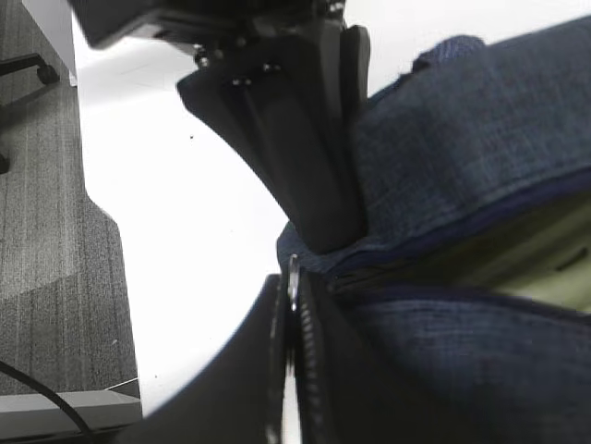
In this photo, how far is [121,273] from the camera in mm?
1323

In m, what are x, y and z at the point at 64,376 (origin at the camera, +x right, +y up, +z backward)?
(-0.602, -0.442, -1.177)

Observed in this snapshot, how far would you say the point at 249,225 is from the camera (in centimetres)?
36.1

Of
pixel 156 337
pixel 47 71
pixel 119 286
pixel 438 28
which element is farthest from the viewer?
pixel 47 71

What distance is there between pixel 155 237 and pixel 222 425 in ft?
1.072

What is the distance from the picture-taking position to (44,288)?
133.7 centimetres

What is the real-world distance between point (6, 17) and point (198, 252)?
8.054 feet

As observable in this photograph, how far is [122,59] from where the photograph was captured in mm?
512

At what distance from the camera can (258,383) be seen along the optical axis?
7.0 cm

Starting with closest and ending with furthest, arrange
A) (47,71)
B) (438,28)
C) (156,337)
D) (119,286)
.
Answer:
(156,337) → (438,28) → (119,286) → (47,71)

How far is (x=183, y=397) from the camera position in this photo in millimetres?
67

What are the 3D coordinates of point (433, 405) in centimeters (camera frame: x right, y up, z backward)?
(1.9, -2.8, -6.5)

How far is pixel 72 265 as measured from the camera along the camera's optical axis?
136.5 cm

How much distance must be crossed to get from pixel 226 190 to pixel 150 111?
138 mm

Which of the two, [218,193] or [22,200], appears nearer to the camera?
[218,193]

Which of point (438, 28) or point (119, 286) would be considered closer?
point (438, 28)

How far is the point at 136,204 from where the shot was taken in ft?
1.281

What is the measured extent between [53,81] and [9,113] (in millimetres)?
211

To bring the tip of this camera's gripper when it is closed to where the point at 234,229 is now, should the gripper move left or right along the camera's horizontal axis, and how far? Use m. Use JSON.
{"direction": "left", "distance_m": 0.050}

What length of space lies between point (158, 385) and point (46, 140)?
1.676 meters

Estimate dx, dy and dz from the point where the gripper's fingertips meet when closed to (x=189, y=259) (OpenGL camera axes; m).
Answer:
(-0.083, -0.017, -0.230)

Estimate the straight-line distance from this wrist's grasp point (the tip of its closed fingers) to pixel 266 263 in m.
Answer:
0.220

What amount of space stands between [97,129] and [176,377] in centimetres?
26.9

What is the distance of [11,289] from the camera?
4.422ft

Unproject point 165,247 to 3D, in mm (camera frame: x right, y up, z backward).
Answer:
(-105, -34, -361)

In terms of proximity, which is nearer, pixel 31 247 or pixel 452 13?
pixel 452 13

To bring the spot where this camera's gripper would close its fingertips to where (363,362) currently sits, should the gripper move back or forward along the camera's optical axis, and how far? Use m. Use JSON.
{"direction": "back", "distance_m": 0.044}
